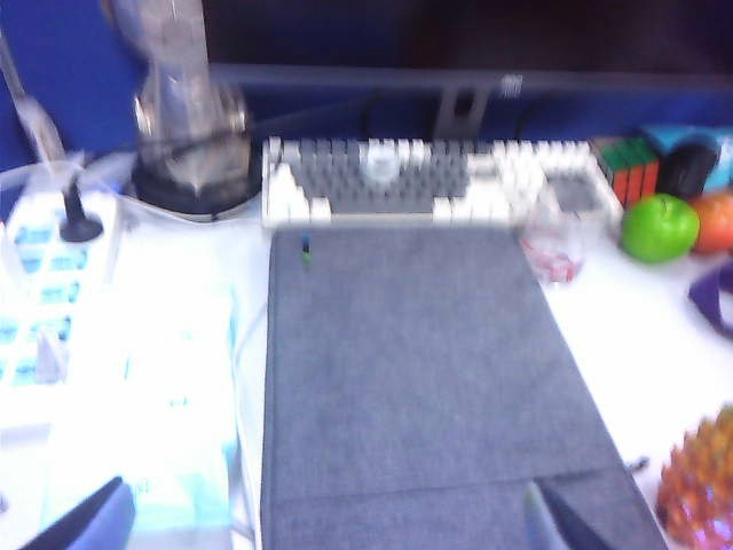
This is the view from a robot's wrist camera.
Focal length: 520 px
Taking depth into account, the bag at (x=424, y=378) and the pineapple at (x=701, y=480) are 8 inches apart.
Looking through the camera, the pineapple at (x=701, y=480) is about 14 inches away.
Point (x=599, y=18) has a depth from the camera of 21 inches.
